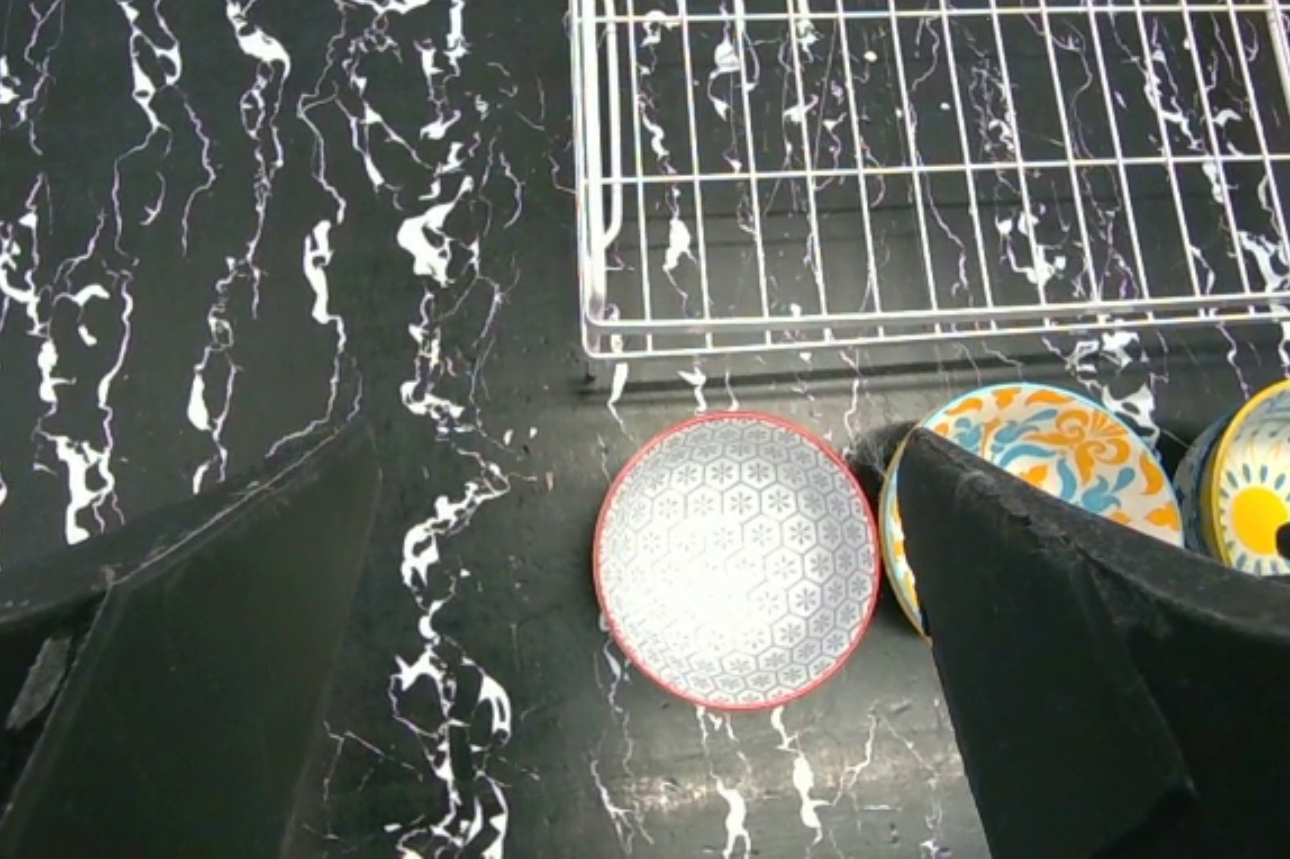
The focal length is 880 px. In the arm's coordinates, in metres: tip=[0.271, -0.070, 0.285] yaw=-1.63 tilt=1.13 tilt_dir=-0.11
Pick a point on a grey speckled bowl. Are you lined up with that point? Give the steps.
Grey speckled bowl: at (738, 554)
Spot straight below the gripper: (587, 513)
Offset right in the picture ≈ 0.066 m
Offset up in the picture ≈ -0.019 m
Picture right, in the arm's axes = (cos(yaw), sin(yaw)) = (cos(-1.63), sin(-1.63)) = (-0.059, -0.998)
Picture up, in the arm's axes = (-sin(yaw), cos(yaw)) = (0.998, -0.059)
Move = offset right * picture right + offset up * picture up = 0.066 * (-0.059, -0.998) + (-0.019) * (0.998, -0.059) = (-0.023, -0.065) m
New position = tip + move = (0.271, -0.070) + (-0.023, -0.065) = (0.248, -0.135) m
Distance to move = sqrt((-0.023)^2 + (-0.065)^2) = 0.069 m
Lined up (within 0.02 m)? 0.069 >= 0.02, so no
